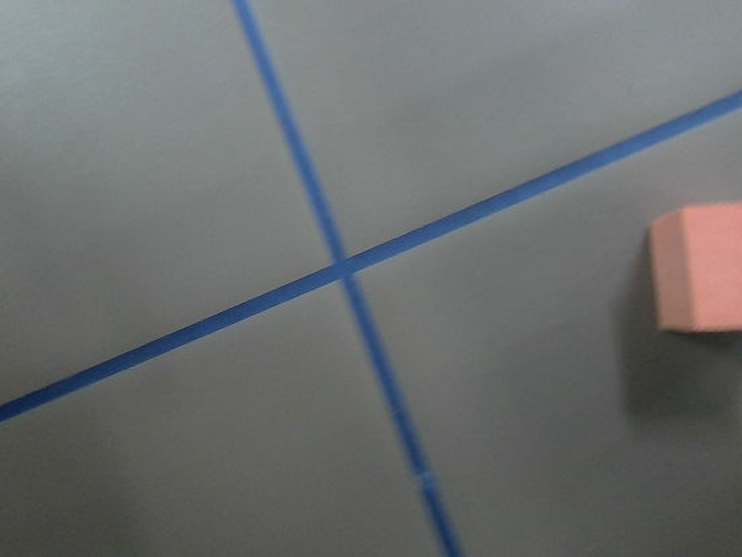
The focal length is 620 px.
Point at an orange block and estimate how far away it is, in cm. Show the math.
Position in the image: (733, 263)
Edges: (726, 203), (738, 331)
Size in pixels = sqrt((738 - 726)^2 + (331 - 203)^2) = 129 px
True size: about 6.5 cm
Distance = focal length * true size / size in pixels = 620 * 6.5 / 129 = 31.2 cm
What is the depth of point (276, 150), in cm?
40.0
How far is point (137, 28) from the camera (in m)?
0.417
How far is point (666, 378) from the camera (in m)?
0.364
